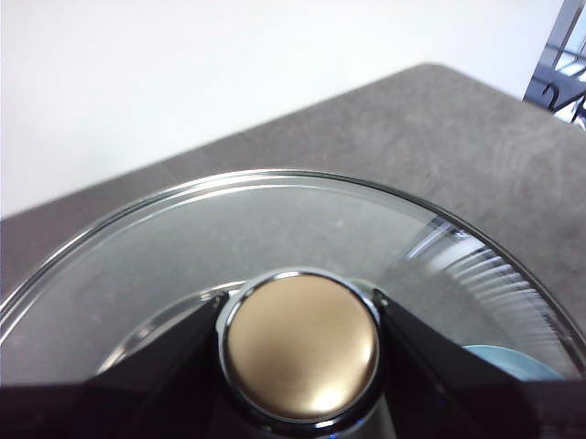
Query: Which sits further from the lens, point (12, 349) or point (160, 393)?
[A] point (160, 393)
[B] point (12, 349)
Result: [B] point (12, 349)
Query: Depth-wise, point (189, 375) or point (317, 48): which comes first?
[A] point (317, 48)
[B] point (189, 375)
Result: [B] point (189, 375)
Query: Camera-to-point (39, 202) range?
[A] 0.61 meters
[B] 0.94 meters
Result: [A] 0.61 meters
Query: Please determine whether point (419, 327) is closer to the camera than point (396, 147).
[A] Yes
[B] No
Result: [A] Yes
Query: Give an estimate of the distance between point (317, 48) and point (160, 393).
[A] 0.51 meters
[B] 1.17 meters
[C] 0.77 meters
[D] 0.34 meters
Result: [C] 0.77 meters
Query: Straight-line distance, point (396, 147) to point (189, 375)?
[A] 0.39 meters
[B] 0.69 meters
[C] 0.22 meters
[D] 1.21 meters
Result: [B] 0.69 meters
